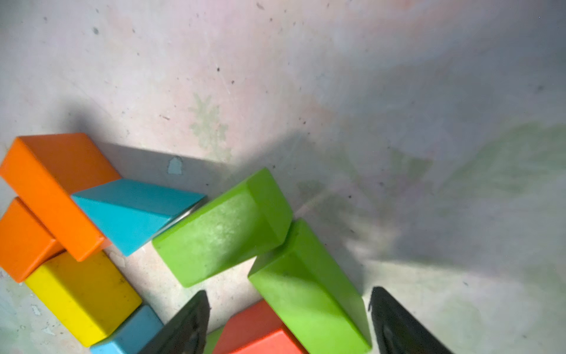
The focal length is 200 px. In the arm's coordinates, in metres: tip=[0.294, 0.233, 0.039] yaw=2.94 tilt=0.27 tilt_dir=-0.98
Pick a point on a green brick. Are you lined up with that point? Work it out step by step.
Green brick: at (306, 294)
Spot straight below the gripper: (285, 294)
Gap right in the picture ≈ 0.010 m
Gap up in the picture ≈ 0.004 m
Picture right, in the arm's axes = (cos(yaw), sin(yaw)) = (cos(2.94), sin(2.94)) = (-0.980, 0.200)
Picture up, in the arm's axes = (-sin(yaw), cos(yaw)) = (-0.200, -0.980)
Move = gap right × picture right + gap up × picture up = 0.010 × (-0.980, 0.200) + 0.004 × (-0.200, -0.980) = (-0.011, -0.002) m
New position = tip + move = (0.294, 0.233) + (-0.011, -0.002) = (0.283, 0.231) m
Distance to move = √((-0.011)² + (-0.002)²) = 0.011 m
Lined up (within 0.02 m)? 0.011 < 0.02, so yes
